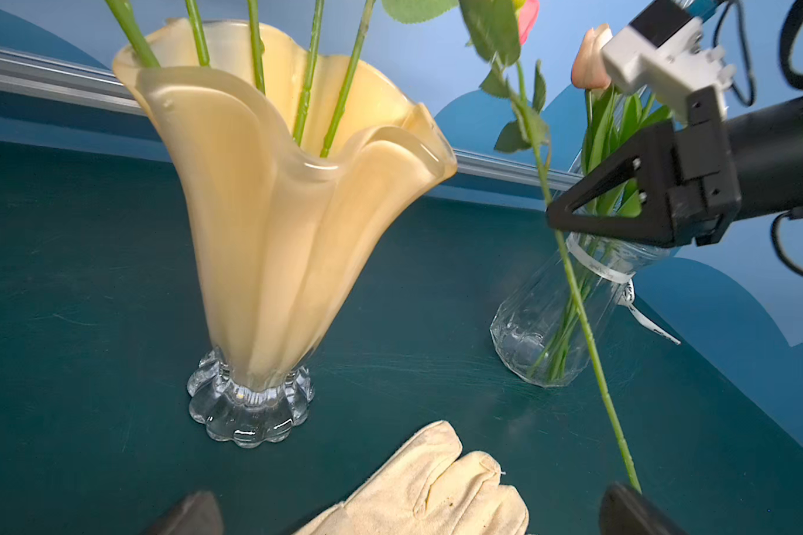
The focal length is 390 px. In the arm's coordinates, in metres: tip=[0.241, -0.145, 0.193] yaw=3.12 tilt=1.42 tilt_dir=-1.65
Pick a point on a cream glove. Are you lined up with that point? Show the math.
Cream glove: at (428, 530)
Where the gripper would land, going straight down: below the image
Error right in the image ≈ 0.079 m
Error up in the image ≈ 0.071 m
Image right, in the arm's axes = (cos(yaw), sin(yaw)) = (cos(3.12), sin(3.12)) = (-1.000, 0.022)
Image up, in the arm's axes = (-sin(yaw), cos(yaw)) = (-0.022, -1.000)
Move = error right × image right + error up × image up = 0.079 × (-1.000, 0.022) + 0.071 × (-0.022, -1.000) = (-0.081, -0.069) m
Target = tip + move = (0.241, -0.145) + (-0.081, -0.069) = (0.160, -0.214) m
Length of the move = √((-0.081)² + (-0.069)²) = 0.106 m
Lined up (within 0.02 m)? 0.106 ≥ 0.02, so no
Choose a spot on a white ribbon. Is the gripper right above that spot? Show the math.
White ribbon: at (615, 277)
Where the gripper would land, going straight down: below the image
Error right in the image ≈ 0.217 m
Error up in the image ≈ 0.239 m
Image right, in the arm's axes = (cos(yaw), sin(yaw)) = (cos(3.12), sin(3.12)) = (-1.000, 0.022)
Image up, in the arm's axes = (-sin(yaw), cos(yaw)) = (-0.022, -1.000)
Move = error right × image right + error up × image up = 0.217 × (-1.000, 0.022) + 0.239 × (-0.022, -1.000) = (-0.222, -0.234) m
Target = tip + move = (0.241, -0.145) + (-0.222, -0.234) = (0.019, -0.379) m
Length of the move = √((-0.222)² + (-0.234)²) = 0.323 m
Lined up (within 0.02 m)? 0.323 ≥ 0.02, so no
